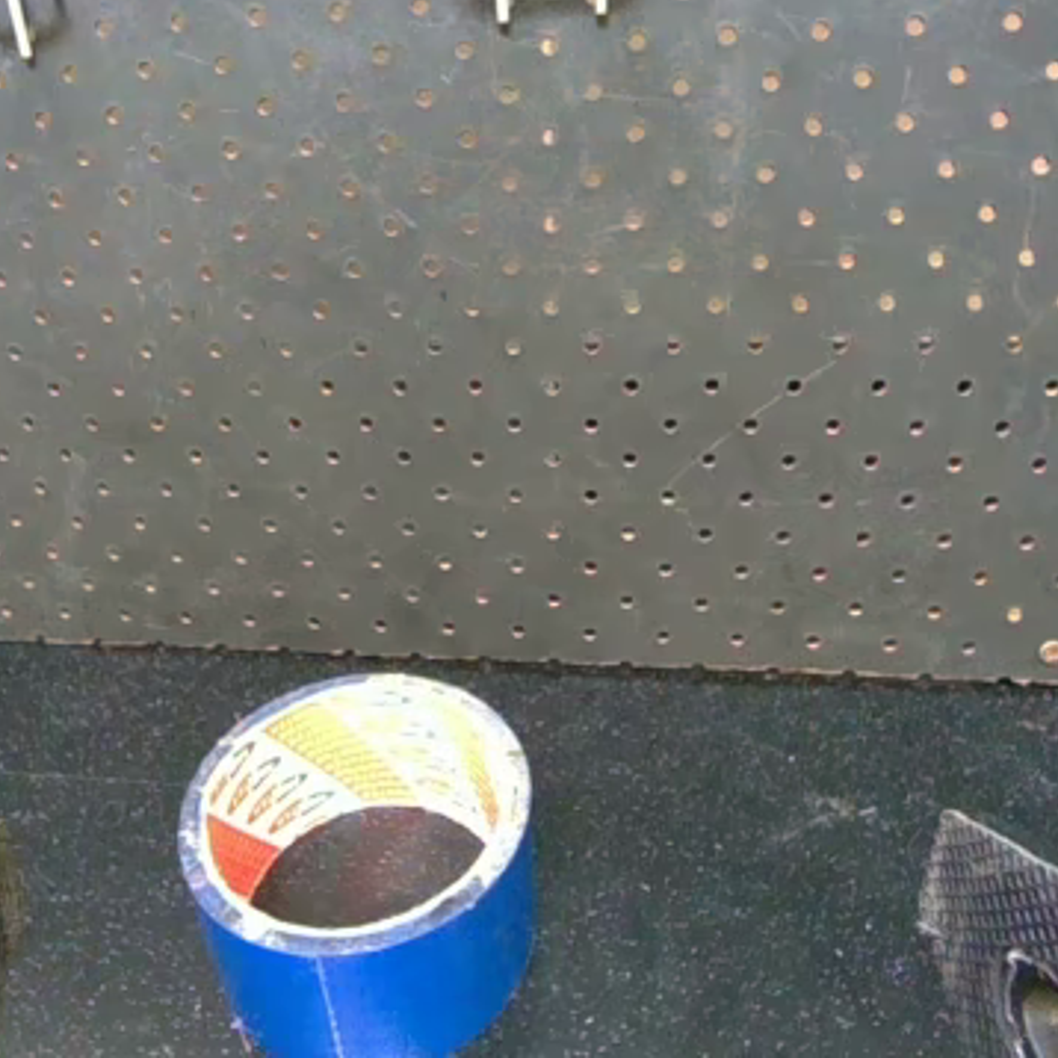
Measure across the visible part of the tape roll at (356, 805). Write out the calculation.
True span ≈ 8.1 cm
Edges: (185, 869), (530, 861)
Apparent span = √((530 - 185)² + (869 - 861)²) = 345 px
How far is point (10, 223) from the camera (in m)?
0.328
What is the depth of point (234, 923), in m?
0.213
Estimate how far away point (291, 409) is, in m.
0.335
